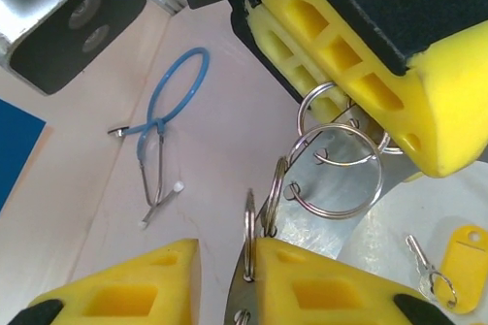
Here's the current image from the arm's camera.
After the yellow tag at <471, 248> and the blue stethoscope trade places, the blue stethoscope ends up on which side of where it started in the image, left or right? Right.
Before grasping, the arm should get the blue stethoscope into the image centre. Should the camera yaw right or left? Left.
